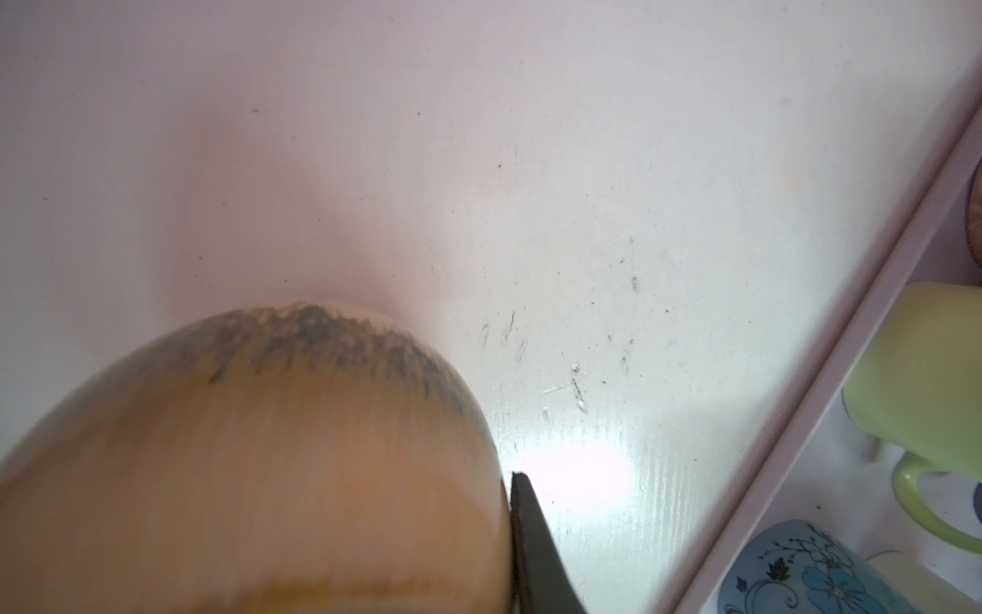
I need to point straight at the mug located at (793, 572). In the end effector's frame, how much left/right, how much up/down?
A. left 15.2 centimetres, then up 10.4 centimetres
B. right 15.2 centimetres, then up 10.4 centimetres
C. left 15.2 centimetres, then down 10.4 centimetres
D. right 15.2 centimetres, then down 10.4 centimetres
D
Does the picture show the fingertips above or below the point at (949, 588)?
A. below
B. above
B
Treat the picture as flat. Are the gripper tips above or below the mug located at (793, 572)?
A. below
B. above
B
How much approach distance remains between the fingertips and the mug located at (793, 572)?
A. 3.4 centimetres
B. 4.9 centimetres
A
